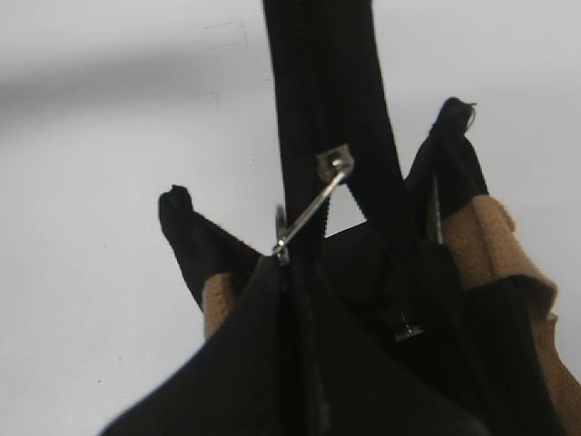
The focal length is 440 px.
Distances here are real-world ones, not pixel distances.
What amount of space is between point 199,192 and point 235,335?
0.292 meters

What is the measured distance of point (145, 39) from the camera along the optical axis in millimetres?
436

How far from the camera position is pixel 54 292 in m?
0.342

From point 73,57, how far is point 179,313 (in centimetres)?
28.1

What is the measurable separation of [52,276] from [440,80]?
35.2 centimetres

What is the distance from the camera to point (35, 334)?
0.330 meters

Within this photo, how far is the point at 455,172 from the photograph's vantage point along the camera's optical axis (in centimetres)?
13.8

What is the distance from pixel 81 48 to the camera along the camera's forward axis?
44.1 cm

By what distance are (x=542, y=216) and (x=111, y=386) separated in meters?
0.327

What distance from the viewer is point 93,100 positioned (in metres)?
0.414

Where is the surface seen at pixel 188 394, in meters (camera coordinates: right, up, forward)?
(-0.015, -0.027, 0.063)

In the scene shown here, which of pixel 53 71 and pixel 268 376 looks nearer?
pixel 268 376

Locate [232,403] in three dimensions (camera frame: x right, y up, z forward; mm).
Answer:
(-8, -27, 61)

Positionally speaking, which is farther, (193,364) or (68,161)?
(68,161)

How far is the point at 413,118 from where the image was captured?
1.208 feet

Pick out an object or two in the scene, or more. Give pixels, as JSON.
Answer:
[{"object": "zipper", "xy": [309, 204]}]

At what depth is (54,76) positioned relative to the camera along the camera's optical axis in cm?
43.0

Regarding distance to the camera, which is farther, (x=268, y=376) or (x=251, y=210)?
(x=251, y=210)
